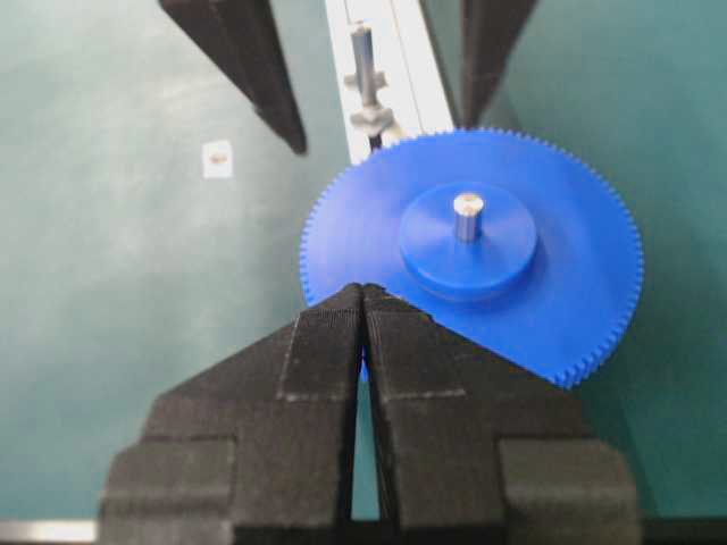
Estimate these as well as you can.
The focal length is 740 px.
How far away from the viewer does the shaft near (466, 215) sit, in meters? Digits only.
0.278
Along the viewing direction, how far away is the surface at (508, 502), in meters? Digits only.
0.077
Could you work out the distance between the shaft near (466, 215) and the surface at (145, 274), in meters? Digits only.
0.180
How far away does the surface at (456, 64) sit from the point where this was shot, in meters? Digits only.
0.441
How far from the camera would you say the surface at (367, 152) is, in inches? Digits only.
15.4
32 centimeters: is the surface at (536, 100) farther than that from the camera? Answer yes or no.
yes
